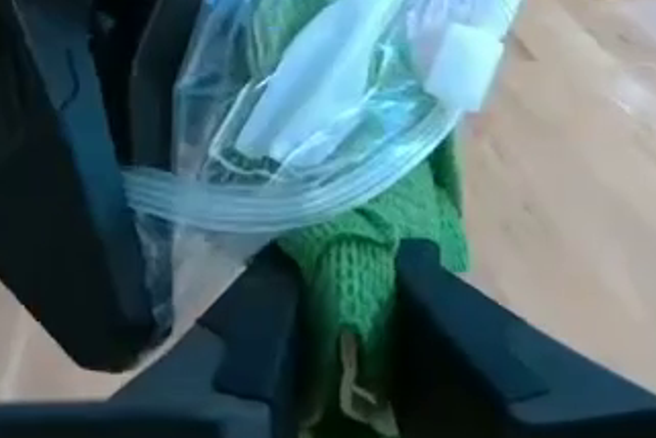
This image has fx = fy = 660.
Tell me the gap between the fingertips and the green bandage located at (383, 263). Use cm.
Approx. 1.9 centimetres
